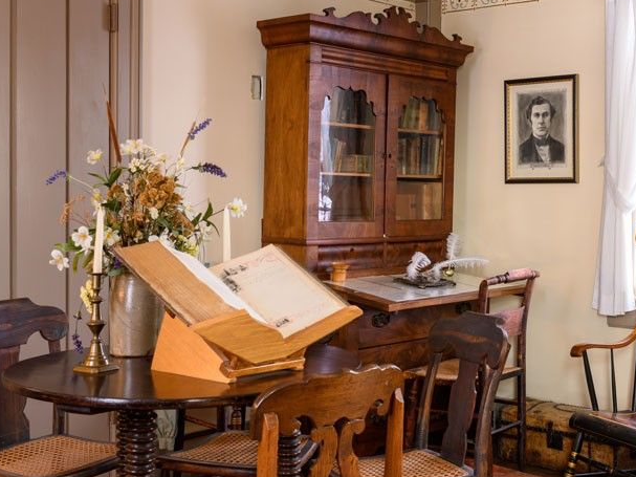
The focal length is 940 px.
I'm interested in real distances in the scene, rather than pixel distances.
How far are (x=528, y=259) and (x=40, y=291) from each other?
2.52 metres

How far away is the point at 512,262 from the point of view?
16.7ft

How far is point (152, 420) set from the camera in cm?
249

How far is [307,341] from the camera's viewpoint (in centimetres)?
255

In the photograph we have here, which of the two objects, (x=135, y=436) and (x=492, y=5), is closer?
(x=135, y=436)

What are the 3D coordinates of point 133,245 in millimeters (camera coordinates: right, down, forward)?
(-496, 21, 2613)

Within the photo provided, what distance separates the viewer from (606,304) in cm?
457

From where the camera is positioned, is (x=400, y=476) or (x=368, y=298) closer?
(x=400, y=476)

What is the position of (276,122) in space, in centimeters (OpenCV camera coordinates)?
(-20, -56, 457)

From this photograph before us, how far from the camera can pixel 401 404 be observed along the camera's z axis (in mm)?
2295

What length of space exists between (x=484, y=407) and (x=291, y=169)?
208cm

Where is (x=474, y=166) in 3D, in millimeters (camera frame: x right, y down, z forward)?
(883, -408, 5266)

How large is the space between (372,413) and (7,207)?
67.8 inches

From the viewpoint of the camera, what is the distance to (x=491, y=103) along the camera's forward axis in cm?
516

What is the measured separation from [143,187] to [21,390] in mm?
634

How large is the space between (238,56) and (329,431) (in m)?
2.77

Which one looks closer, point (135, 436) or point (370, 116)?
point (135, 436)

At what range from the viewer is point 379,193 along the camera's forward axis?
4744 mm

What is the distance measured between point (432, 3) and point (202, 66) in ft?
5.37

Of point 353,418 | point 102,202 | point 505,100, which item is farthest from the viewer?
point 505,100

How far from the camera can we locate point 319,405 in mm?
2082

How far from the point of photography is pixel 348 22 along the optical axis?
14.6ft

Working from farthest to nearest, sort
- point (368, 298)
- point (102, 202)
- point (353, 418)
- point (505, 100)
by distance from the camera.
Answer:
point (505, 100), point (368, 298), point (102, 202), point (353, 418)
